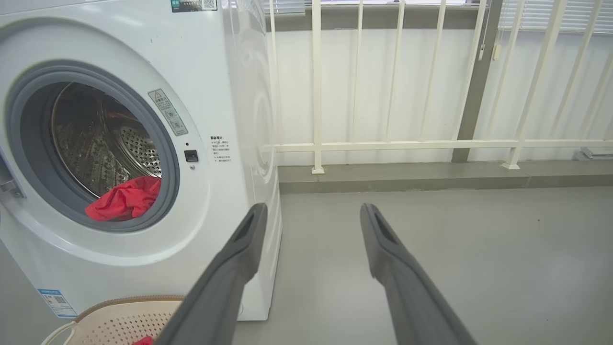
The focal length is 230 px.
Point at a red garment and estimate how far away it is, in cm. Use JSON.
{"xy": [126, 201], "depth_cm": 48.1}
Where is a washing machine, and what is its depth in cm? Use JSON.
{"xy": [135, 78], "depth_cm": 37.5}
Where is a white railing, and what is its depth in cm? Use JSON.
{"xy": [520, 142], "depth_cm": 129.5}
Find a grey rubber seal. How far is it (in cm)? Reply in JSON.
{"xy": [43, 79], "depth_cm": 37.1}
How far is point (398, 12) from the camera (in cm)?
114.8
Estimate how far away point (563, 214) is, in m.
1.005
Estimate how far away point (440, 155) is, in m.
1.519
